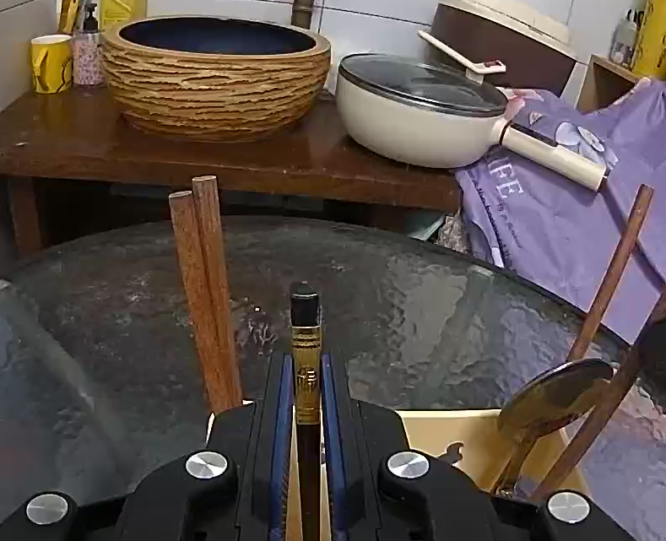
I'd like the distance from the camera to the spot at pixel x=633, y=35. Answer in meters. Looks like 1.017 meters.
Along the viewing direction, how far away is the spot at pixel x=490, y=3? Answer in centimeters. The spot at pixel x=490, y=3 sits about 84.0 centimeters away.
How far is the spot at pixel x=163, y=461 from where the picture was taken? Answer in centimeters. 32.4 centimeters from the camera.
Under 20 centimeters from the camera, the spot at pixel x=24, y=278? no
